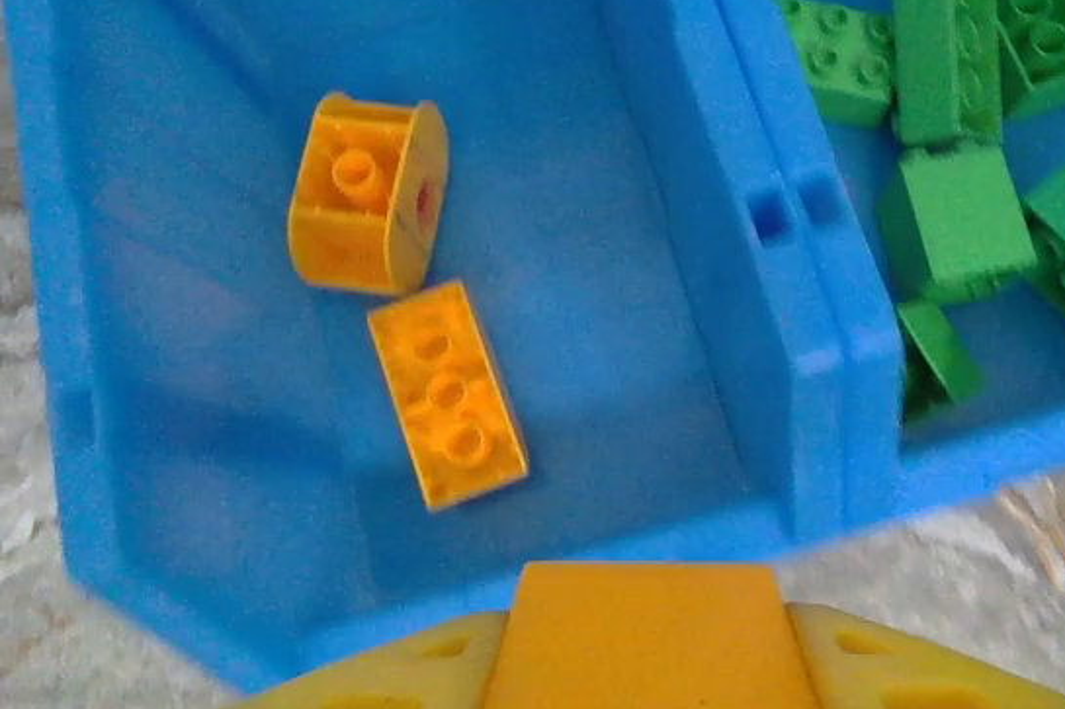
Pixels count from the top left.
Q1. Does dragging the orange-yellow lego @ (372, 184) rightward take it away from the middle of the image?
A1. no

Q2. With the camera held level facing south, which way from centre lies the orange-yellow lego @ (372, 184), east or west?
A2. east

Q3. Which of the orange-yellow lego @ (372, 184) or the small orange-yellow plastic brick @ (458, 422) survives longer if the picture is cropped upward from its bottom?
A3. the orange-yellow lego

